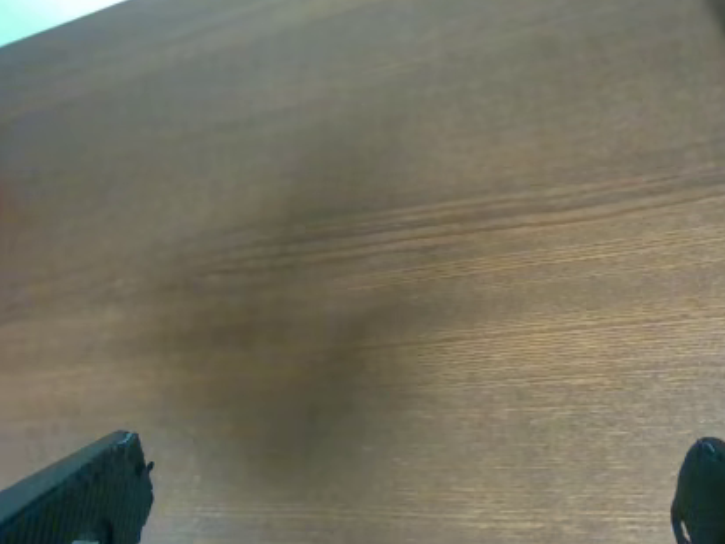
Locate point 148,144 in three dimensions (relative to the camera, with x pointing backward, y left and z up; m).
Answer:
(-0.579, 0.210, 0.126)

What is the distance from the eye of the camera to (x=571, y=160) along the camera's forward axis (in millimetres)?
375

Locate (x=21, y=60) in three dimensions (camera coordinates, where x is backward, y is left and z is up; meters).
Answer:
(-0.769, 0.441, 0.276)

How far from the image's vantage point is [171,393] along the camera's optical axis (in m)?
0.434

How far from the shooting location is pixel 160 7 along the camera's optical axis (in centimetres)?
68.5

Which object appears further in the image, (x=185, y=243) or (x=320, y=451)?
(x=185, y=243)

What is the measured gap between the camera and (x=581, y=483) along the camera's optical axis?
294 mm

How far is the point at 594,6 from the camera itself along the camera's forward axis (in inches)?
16.64

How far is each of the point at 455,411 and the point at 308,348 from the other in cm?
11.6

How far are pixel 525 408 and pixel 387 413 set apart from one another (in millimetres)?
86

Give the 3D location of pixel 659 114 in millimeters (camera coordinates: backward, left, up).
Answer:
(-362, -199, 105)

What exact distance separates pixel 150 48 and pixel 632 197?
21.77 inches

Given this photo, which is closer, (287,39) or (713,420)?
(713,420)

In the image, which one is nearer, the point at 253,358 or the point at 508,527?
the point at 508,527

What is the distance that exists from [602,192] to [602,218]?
0.064ft

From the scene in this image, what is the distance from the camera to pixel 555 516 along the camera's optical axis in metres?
0.294

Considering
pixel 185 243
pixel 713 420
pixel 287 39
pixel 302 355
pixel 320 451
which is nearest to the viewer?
pixel 713 420

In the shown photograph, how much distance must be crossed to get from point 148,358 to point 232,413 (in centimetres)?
9.8

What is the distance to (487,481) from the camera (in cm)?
31.5

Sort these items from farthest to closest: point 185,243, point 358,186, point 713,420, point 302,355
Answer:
point 185,243
point 358,186
point 302,355
point 713,420

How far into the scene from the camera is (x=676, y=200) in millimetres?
334

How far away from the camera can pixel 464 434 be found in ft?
1.088

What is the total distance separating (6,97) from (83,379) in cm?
46.1
